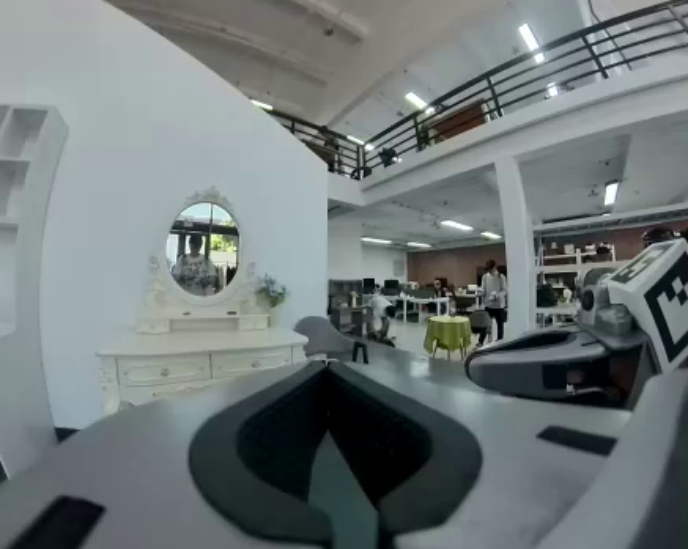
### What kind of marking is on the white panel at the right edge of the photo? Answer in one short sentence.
It has a bold black-and-white blocky pattern, like a square fiducial marker.

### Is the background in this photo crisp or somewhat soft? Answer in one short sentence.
The background looks somewhat soft, with little fine detail on the people and furniture there.

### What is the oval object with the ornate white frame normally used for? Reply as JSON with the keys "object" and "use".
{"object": "mirror", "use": "looking at one's reflection"}

### Assess if the distant dressing table at 202,357 is at a larger distance from the camera than pixel 317,93.
Nope

